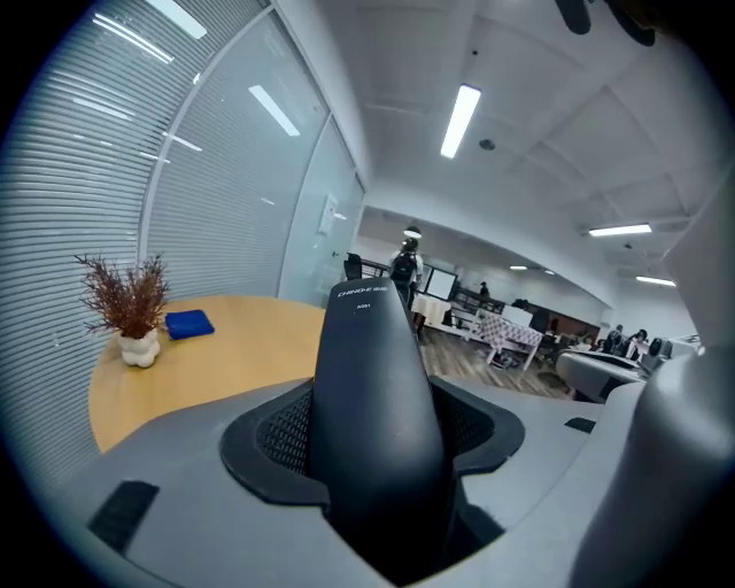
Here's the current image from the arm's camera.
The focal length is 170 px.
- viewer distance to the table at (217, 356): 14.6 inches
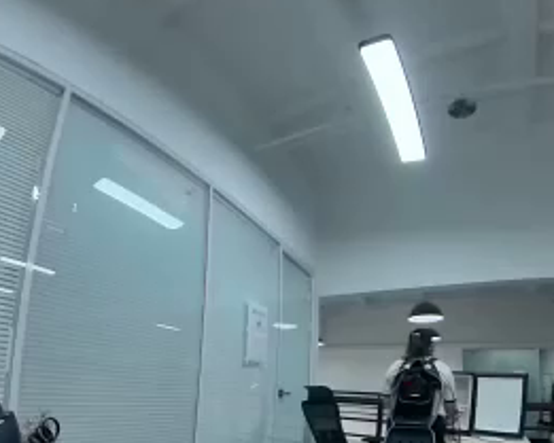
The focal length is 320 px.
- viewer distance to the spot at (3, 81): 40.6 inches
